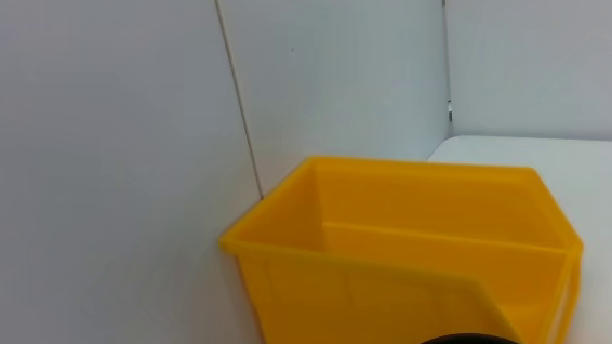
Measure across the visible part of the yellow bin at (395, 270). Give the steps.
Physical span ~ 24.4 cm
Edges: (240, 265), (578, 283)
Span in the image = sqrt((578 - 240)**2 + (283 - 265)**2) = 338 px
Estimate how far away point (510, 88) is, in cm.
79.3
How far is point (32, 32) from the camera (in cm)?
32.5
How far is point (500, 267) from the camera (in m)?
0.508
